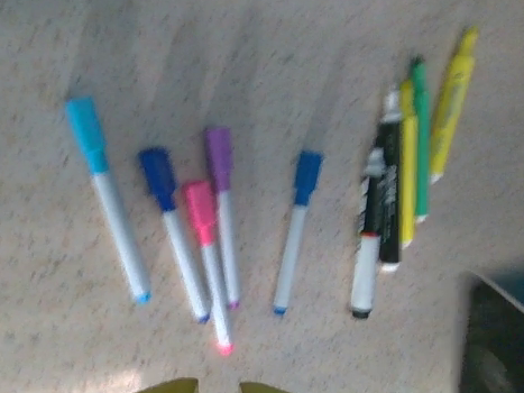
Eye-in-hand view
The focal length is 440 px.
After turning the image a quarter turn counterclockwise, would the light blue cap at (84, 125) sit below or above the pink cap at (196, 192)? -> Below.
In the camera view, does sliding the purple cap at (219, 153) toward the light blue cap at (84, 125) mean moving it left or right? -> Left.
